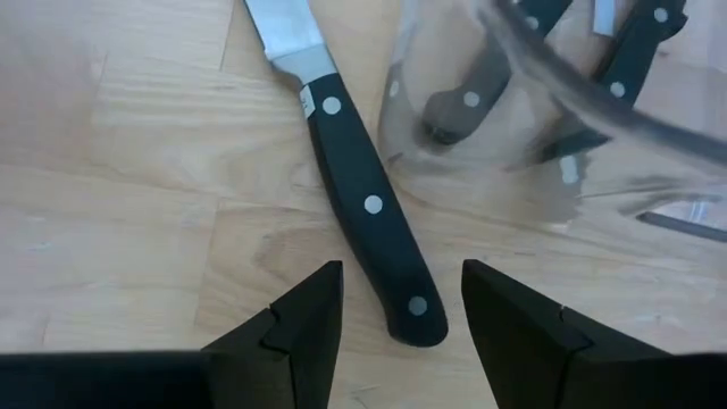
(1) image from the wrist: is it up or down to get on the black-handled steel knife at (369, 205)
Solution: up
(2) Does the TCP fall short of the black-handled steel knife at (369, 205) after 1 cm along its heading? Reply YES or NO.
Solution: YES
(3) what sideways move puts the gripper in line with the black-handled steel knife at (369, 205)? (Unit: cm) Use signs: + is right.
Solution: -0.9
